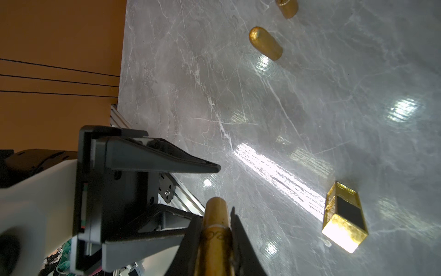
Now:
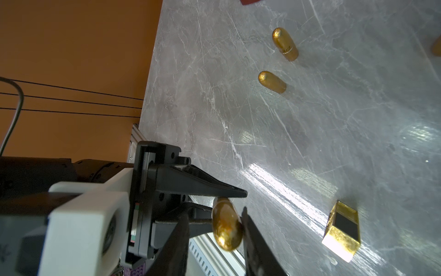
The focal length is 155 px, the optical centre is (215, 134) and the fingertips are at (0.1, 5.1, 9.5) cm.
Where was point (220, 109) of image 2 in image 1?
[206, 83]
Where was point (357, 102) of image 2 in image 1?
[368, 66]
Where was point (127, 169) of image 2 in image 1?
[67, 162]
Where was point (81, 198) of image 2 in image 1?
out of view
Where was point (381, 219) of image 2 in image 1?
[384, 200]
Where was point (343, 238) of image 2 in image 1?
[347, 228]
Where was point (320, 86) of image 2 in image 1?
[324, 48]
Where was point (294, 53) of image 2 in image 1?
[292, 6]
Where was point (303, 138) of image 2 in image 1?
[300, 113]
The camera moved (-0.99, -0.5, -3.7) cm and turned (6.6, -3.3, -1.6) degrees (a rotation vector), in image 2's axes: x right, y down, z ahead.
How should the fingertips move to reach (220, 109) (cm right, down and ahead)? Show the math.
Match in image 1: (206, 83)
Lens distortion: small
With the camera's turn undone = (206, 83) rotated by (-6.6, 3.3, 1.6) degrees = (216, 102)
Parallax in y = 102 − 109 = -7 px, too small to triangulate
Estimated depth ≈ 34.0 cm
Right of the camera ≈ 1.1 cm
Down from the camera ≈ -5.2 cm
Offset = (right, down, depth) − fingertips = (1.1, -5.2, 34.0) − (0.1, 5.1, 9.5) = (1.0, -10.3, 24.5) cm
Between the fingers? no
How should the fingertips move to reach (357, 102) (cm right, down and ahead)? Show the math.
Match in image 1: (368, 66)
Lens distortion: small
With the camera's turn undone = (368, 66) rotated by (-6.6, 3.3, 1.6) degrees = (381, 87)
Parallax in x = 381 − 357 = 24 px
Pixels from centre = 381 − 215 = 166 px
Depth = (focal length × move right − pixels from centre × move ahead) ÷ parallax = (155 × (-0.99) − 166 × (-3.7)) ÷ 24 = (-153.45 − (-614.2)) ÷ 24 = 460.75 ÷ 24 = 19.2 cm
Right of the camera ≈ 17.7 cm
Down from the camera ≈ -3.8 cm
Offset = (right, down, depth) − fingertips = (17.7, -3.8, 19.2) − (0.1, 5.1, 9.5) = (17.6, -8.9, 9.7) cm
Between the fingers? no
